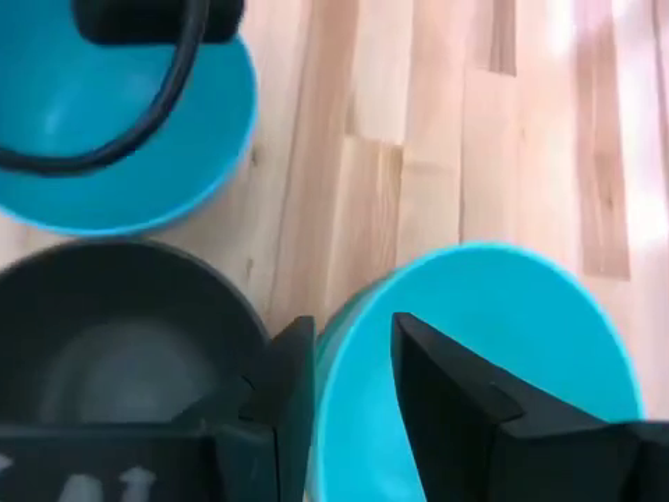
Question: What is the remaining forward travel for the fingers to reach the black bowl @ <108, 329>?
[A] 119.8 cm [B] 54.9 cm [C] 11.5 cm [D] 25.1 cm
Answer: C

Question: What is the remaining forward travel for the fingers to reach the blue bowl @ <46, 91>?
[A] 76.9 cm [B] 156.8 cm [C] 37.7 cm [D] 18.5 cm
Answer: D

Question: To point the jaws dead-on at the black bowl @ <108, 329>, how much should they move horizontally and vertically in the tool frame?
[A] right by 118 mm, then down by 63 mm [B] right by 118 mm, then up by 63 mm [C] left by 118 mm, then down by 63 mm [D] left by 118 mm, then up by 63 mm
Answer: C

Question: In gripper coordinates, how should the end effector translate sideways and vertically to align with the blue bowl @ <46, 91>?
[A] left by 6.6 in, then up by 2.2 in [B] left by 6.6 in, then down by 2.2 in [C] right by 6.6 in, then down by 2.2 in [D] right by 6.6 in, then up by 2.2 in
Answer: A

